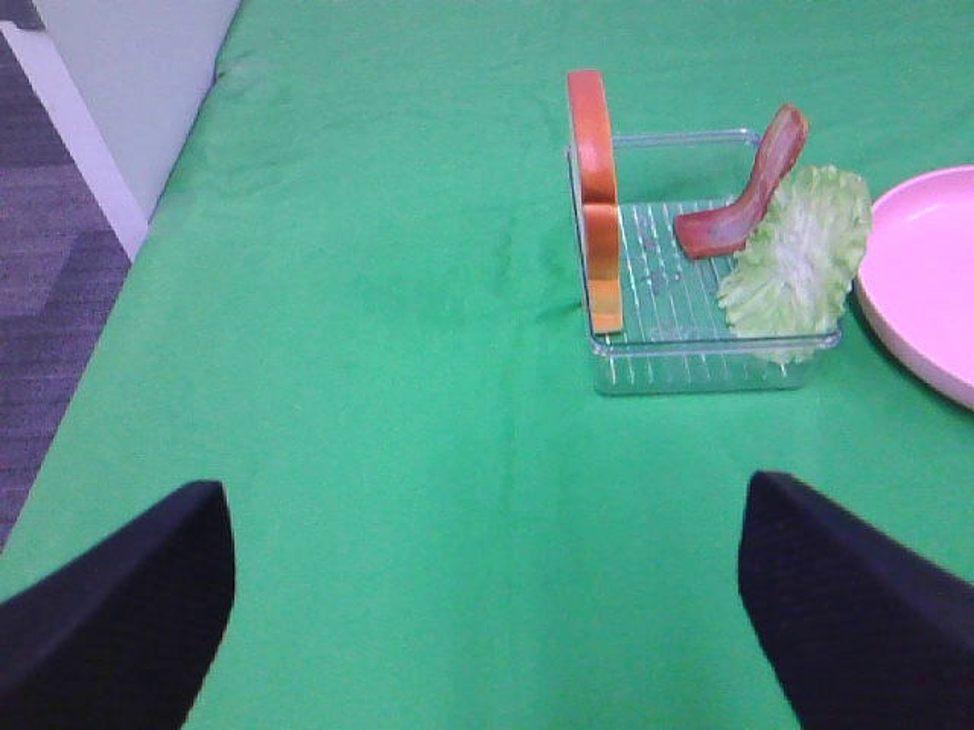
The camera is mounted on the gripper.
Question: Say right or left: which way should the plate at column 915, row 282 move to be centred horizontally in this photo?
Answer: left

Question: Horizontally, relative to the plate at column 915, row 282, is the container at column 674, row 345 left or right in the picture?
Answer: left

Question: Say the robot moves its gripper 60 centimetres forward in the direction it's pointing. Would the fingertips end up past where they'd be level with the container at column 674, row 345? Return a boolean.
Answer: True

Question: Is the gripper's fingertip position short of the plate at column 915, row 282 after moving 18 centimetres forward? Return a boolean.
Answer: True

